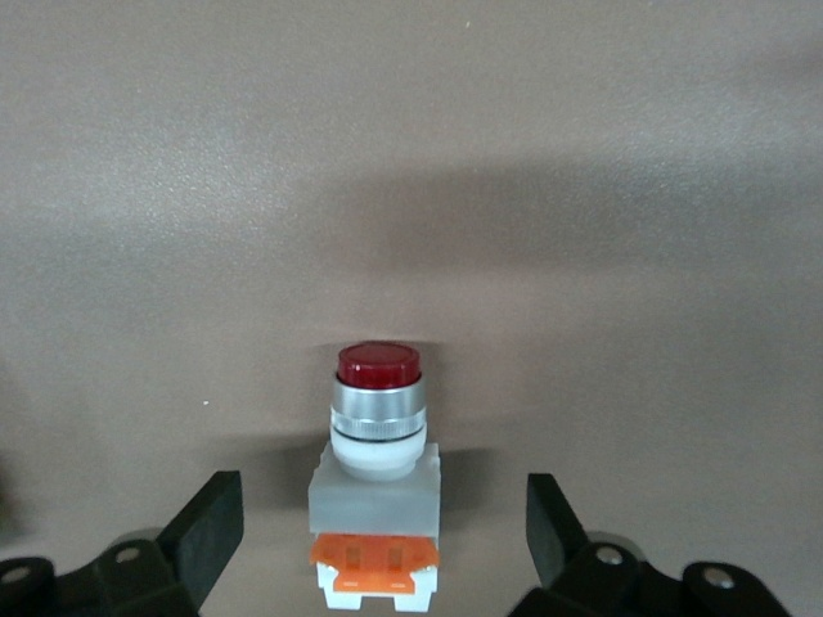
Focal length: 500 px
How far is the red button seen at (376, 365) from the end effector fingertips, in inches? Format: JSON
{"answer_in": 2.2}
